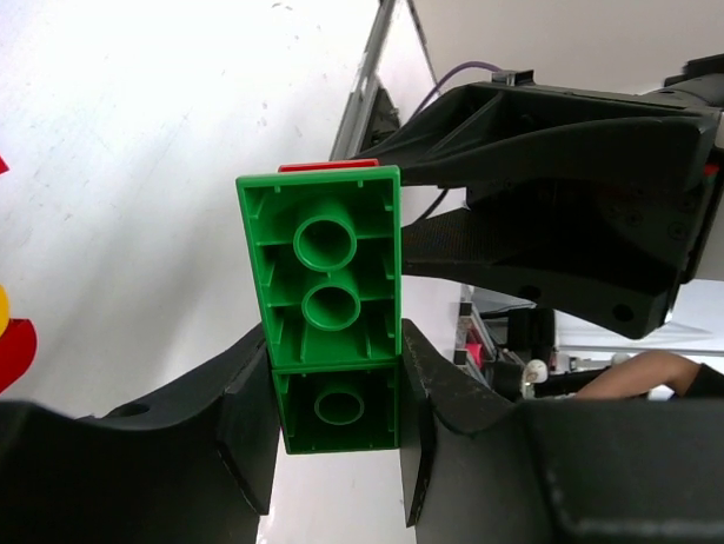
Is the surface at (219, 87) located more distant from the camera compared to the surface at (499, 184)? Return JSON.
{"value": true}
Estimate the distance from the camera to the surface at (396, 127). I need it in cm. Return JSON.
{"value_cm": 65}
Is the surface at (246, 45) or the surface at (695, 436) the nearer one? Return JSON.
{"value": "surface at (695, 436)"}
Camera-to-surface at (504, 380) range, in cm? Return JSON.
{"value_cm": 112}
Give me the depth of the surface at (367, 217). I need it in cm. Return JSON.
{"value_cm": 11}
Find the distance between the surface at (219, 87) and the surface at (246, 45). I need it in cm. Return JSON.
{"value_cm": 6}
